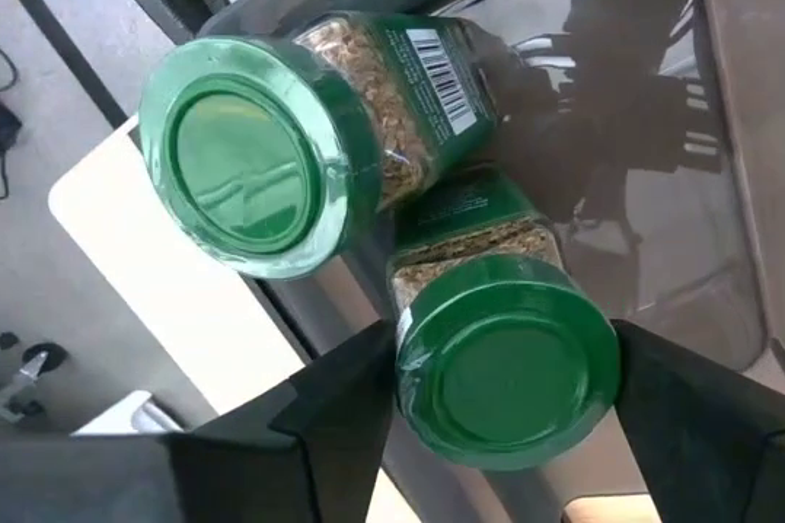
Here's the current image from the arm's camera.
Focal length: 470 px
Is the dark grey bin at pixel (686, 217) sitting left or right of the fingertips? right
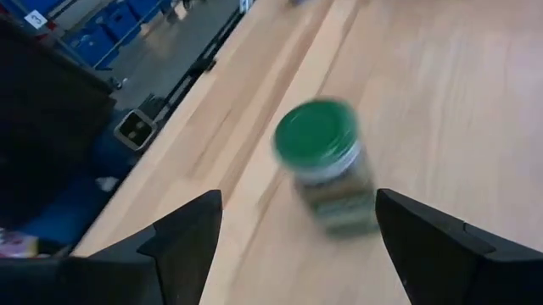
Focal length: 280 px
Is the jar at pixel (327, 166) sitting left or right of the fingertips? right
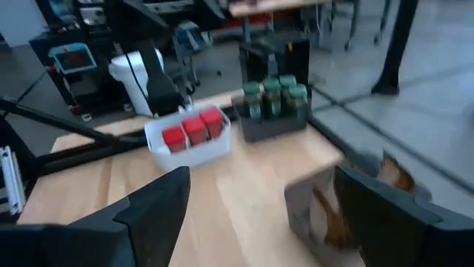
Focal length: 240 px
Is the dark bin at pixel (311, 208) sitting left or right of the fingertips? right
